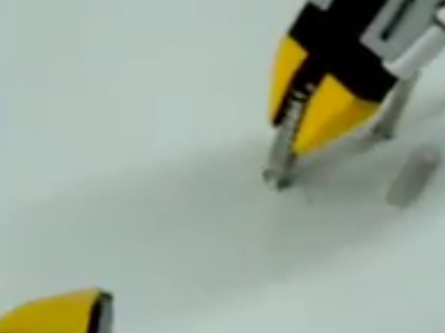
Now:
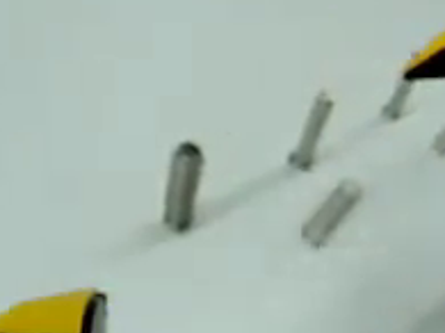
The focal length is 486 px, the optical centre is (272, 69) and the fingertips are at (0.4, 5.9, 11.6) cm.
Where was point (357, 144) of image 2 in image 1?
[421, 127]
